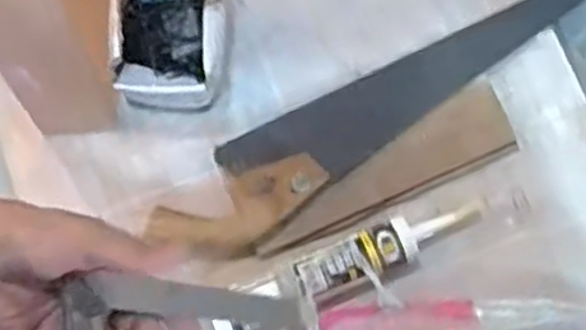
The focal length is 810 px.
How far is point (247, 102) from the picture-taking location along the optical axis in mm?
878

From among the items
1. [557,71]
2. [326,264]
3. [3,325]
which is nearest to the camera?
[3,325]

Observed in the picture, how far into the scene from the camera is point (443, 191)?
83.9cm

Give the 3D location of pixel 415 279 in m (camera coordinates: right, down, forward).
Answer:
(0.125, 0.117, 0.827)

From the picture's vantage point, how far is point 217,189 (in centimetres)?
81.9

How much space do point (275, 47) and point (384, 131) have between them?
0.156m

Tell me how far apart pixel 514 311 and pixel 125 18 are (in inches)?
18.89

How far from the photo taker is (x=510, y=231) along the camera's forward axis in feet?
2.710

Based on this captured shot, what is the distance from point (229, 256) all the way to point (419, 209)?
0.203m

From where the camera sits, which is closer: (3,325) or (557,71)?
(3,325)

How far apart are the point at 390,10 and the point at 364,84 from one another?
9.0 centimetres

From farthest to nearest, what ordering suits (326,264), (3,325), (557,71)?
(557,71), (326,264), (3,325)

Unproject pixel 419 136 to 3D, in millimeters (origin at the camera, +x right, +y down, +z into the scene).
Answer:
(130, -29, 831)

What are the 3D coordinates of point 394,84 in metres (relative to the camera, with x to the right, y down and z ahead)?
(0.106, -0.084, 0.848)

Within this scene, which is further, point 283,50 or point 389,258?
point 283,50

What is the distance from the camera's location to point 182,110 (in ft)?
2.836

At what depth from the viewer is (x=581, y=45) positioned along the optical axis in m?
1.324

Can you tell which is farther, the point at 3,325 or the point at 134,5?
the point at 134,5

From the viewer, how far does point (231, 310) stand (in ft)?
1.942

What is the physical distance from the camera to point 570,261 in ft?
2.686

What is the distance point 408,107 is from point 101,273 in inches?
16.08

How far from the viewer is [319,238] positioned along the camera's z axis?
83.1 centimetres
